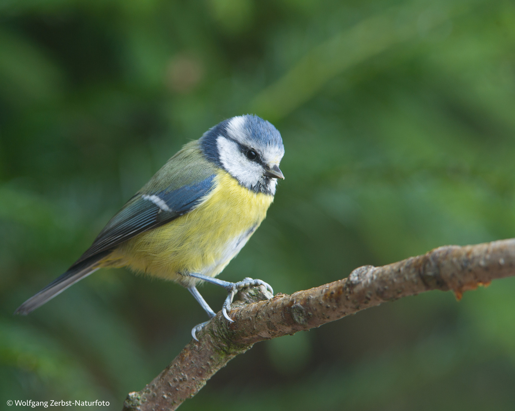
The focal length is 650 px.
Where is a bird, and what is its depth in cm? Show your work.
Location: (190, 215)
Endpoints: (21, 314), (280, 143)
Size in the image = sqrt((280 - 21)^2 + (314 - 143)^2) = 310 px
Real size: about 10.0 cm
Distance from the camera = focal length * real size / size in the image = 650 * 10.0 / 310 = 21.0 cm
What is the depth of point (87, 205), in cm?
21.6
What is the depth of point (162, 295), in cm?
26.6
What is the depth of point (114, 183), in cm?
22.6
